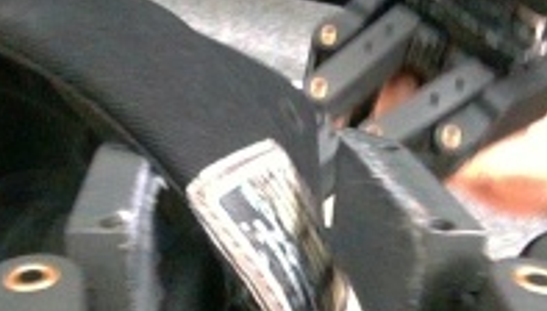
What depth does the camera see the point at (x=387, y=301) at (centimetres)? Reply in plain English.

The point at (x=387, y=301) lies at roughly 8.6 cm from the camera.

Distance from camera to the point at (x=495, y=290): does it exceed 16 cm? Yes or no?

no

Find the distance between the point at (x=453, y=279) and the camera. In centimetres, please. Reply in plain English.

The point at (x=453, y=279) sits 8.0 cm from the camera.

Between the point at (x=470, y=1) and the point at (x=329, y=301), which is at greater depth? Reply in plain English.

Of the two, the point at (x=470, y=1) and the point at (x=329, y=301), the farther is the point at (x=470, y=1).

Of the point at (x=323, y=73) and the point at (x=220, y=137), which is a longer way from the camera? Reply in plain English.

Out of the point at (x=323, y=73) and the point at (x=220, y=137), the one further from the camera is the point at (x=323, y=73).

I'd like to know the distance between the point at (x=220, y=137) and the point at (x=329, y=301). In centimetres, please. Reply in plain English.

As the crow flies, the point at (x=220, y=137) to the point at (x=329, y=301) is 3.3 cm.

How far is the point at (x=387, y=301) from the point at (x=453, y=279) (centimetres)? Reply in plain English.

The point at (x=453, y=279) lies at a distance from the point at (x=387, y=301) of about 1.1 cm.

